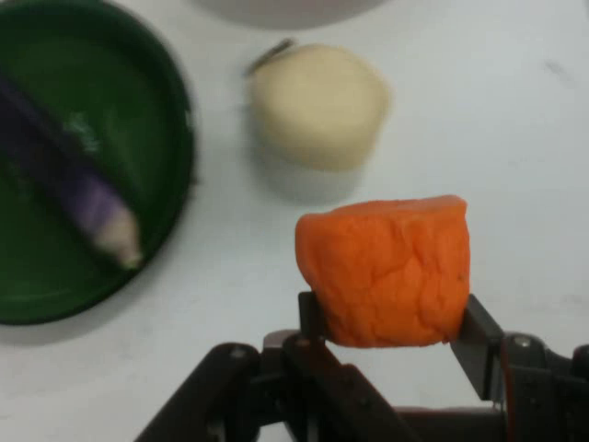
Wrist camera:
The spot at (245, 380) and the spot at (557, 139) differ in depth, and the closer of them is the spot at (245, 380).
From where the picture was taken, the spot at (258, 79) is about 13 inches away.
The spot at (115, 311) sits 15 inches from the camera.
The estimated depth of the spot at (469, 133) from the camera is 15 inches.
